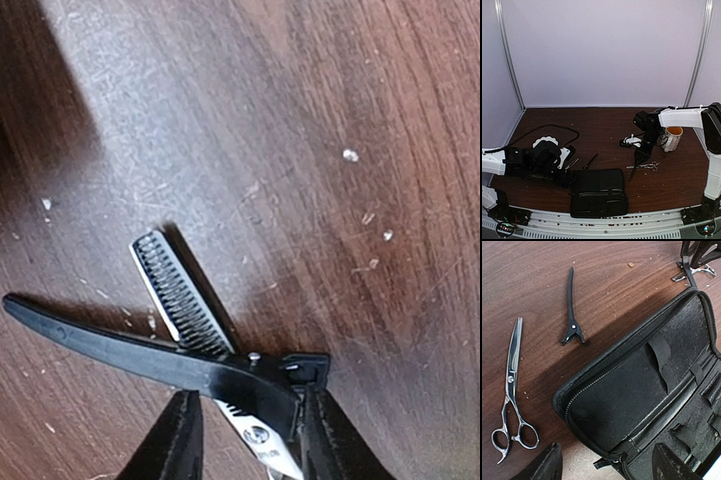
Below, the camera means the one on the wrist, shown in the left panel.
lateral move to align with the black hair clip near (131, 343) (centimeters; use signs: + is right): -3.6
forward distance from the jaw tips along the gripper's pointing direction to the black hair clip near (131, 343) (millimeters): 22
